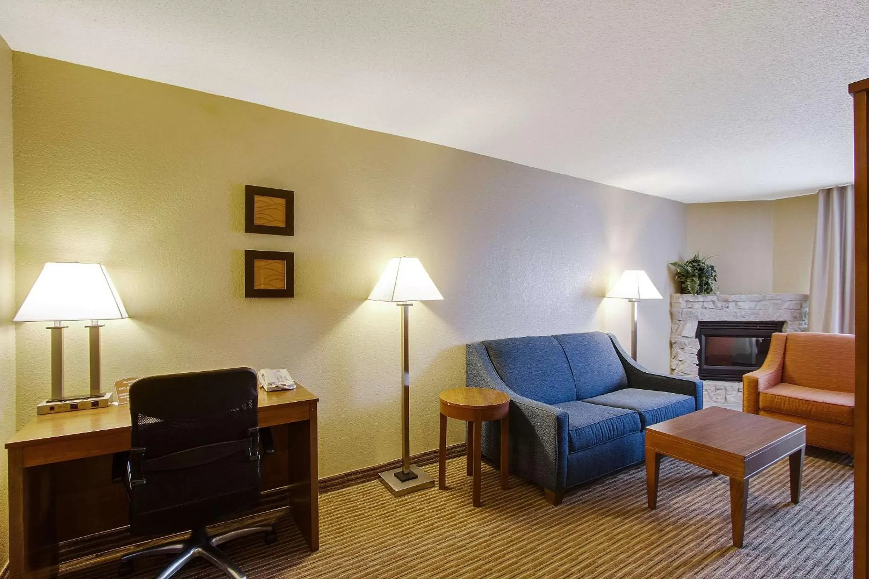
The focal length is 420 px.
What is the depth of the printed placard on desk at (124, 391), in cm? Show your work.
Endpoints: (126, 377), (126, 404)
Physical size: about 12.6 cm
Size in pixels = 404 - 377 = 27 px
Distance = focal length * physical size / size in pixels = 420 * 12.6 / 27 = 196.0 cm
